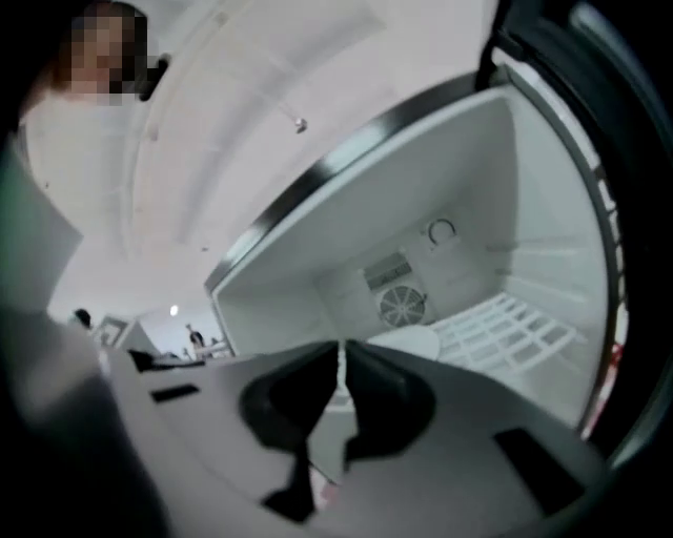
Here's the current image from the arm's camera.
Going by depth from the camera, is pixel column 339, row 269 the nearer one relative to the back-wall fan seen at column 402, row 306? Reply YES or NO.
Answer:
NO
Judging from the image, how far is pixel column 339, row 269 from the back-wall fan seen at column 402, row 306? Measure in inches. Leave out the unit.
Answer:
5.5
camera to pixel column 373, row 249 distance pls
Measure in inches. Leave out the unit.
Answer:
11.3
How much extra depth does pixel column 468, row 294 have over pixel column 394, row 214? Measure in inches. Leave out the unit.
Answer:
1.8
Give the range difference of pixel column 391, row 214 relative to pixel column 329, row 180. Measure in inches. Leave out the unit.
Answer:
3.3
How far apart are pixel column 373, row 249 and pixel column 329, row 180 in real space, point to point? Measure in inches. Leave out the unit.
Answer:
8.2
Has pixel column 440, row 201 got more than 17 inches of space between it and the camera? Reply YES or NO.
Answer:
NO
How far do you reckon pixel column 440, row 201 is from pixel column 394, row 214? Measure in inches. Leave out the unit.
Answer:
3.2
